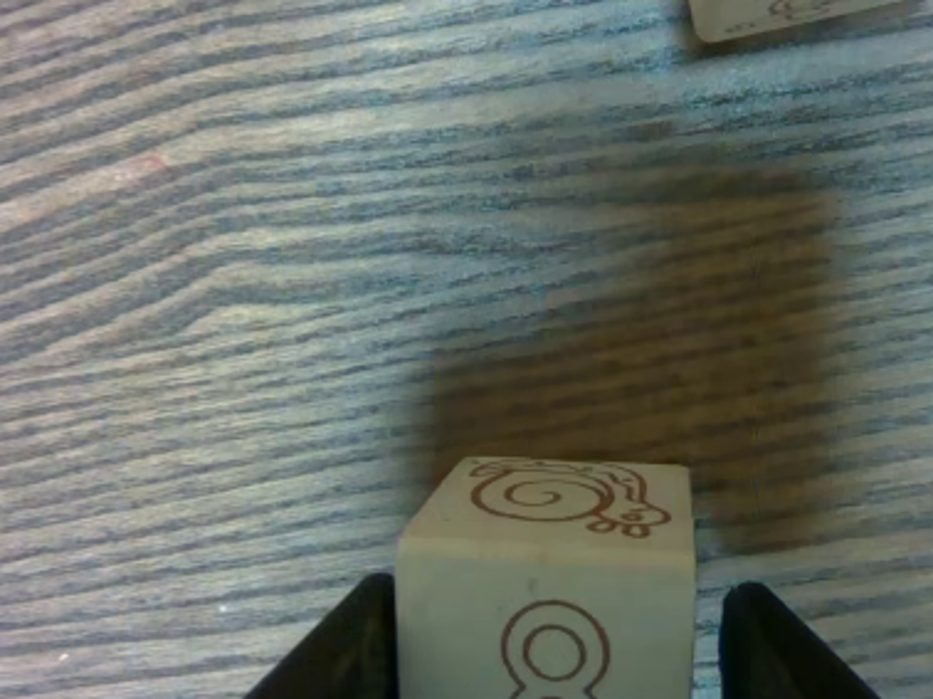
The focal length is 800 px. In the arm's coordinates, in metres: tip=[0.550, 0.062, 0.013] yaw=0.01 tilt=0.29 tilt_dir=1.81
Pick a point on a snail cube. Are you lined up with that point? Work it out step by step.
Snail cube: at (546, 556)
Going straight down, the gripper lands at: (583, 622)
Error right in the image ≈ -0.002 m
Error up in the image ≈ 0.016 m
Image right, in the arm's axes = (cos(yaw), sin(yaw)) = (cos(0.01), sin(0.01)) = (1.000, 0.010)
Image up, in the arm's axes = (-sin(yaw), cos(yaw)) = (-0.010, 1.000)
Move = error right × image right + error up × image up = -0.002 × (1.000, 0.010) + 0.016 × (-0.010, 1.000) = (-0.002, 0.016) m
Goal = tip + move = (0.550, 0.062) + (-0.002, 0.016) = (0.548, 0.078) m
Length of the move = √((-0.002)² + 0.016²) = 0.016 m
Lined up (within 0.02 m)? 0.016 < 0.02, so yes
